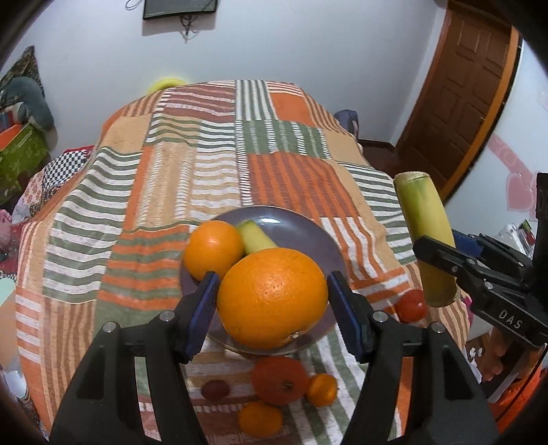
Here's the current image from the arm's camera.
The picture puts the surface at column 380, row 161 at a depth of 1799 millimeters.
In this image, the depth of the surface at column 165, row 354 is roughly 53 millimeters.
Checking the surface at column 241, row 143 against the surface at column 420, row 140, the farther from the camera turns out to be the surface at column 420, row 140.
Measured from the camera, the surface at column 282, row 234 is 274 millimeters away.
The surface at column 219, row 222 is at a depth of 207 millimeters.
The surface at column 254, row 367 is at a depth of 145 millimeters.
